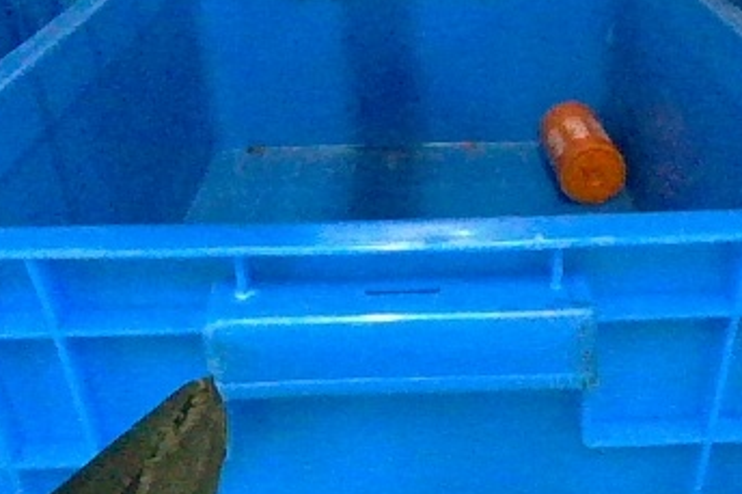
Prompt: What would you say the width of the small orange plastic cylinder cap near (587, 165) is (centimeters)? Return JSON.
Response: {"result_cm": 4.0}

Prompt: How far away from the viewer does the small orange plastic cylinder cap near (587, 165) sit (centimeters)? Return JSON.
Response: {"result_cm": 55.4}

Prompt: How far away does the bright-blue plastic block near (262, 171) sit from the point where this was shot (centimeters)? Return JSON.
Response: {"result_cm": 62.2}

